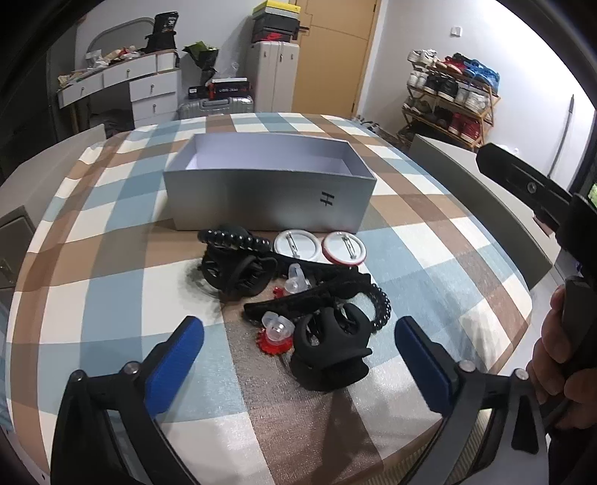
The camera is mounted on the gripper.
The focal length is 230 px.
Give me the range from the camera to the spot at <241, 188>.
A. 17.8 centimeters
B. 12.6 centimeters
A.
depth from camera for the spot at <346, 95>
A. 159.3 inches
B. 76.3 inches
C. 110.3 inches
B.
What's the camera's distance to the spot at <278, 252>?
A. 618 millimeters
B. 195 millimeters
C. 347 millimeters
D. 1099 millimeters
B.
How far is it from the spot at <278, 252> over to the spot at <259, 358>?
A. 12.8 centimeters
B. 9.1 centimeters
B.
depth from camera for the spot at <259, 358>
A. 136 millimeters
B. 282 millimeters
A.
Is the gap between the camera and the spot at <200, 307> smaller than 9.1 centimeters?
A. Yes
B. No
B.
